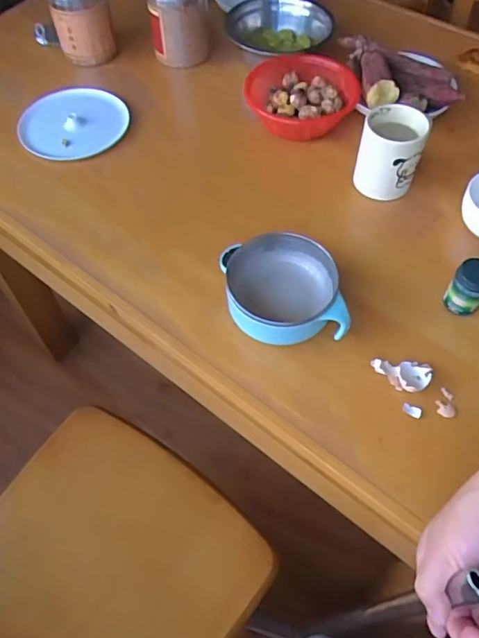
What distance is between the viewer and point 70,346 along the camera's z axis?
1470 millimetres

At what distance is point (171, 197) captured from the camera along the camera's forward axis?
2.418ft

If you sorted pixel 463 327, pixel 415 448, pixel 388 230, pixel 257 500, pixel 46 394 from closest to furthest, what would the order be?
1. pixel 415 448
2. pixel 463 327
3. pixel 388 230
4. pixel 257 500
5. pixel 46 394

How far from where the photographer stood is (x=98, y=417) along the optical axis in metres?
0.879

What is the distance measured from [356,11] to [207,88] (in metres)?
0.480

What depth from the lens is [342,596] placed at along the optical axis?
3.671 ft

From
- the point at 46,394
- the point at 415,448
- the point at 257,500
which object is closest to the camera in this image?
the point at 415,448

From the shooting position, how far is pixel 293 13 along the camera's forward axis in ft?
3.120

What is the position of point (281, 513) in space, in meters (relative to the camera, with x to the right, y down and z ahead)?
(0.105, 0.485, 1.273)

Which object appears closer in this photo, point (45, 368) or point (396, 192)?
point (396, 192)

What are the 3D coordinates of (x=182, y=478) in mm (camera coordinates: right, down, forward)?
(-92, 259, 828)

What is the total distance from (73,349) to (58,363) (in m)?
0.057

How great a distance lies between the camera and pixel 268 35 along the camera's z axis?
948 mm

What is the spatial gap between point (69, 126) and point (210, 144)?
22.6 cm

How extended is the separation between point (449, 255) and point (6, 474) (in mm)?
1137

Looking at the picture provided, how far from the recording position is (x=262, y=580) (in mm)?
758

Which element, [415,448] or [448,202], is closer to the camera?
[415,448]

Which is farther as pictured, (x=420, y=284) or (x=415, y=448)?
(x=420, y=284)

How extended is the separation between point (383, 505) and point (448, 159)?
0.544 m

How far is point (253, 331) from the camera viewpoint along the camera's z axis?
577mm

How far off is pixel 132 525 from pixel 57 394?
73.0cm

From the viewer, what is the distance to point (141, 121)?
84.1 centimetres

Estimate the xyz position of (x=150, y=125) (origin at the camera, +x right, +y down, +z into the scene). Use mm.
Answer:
(-145, -314, 831)
